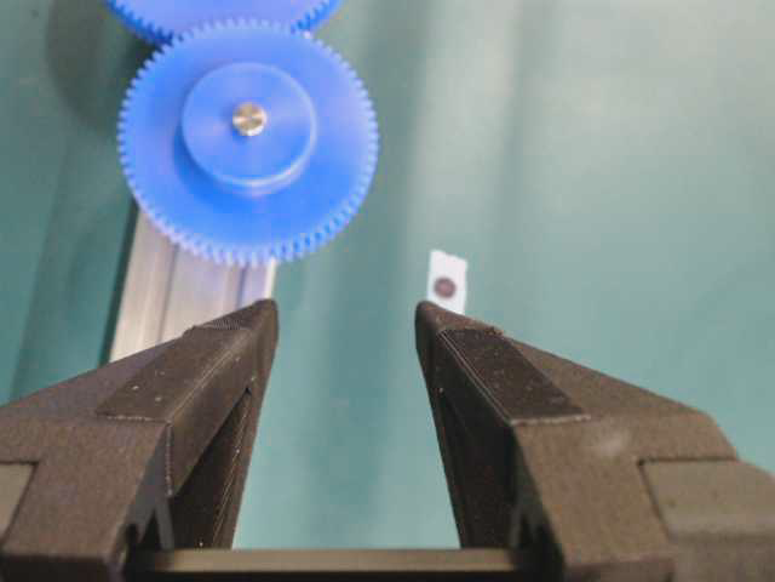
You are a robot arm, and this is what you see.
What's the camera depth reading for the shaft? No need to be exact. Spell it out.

eleven inches

